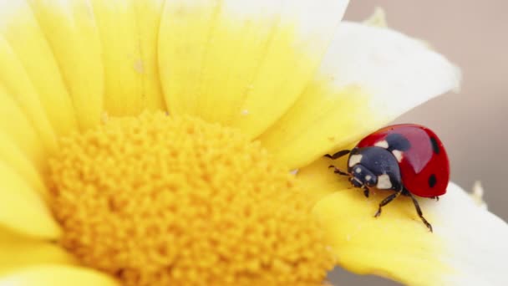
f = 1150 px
the point at [121, 85] distance from the flower petal at [358, 91] (cm) = 1.3
depth reading for the point at [45, 241] (cm) = 5.2
depth to the point at [121, 85] (cm) = 6.2
distance the ladybug at [398, 164] to the point at [444, 232] (cm) = 0.4
direct distance the point at [45, 241]–the point at [215, 95] (cm) = 1.5
the ladybug z-depth (cm) = 6.2
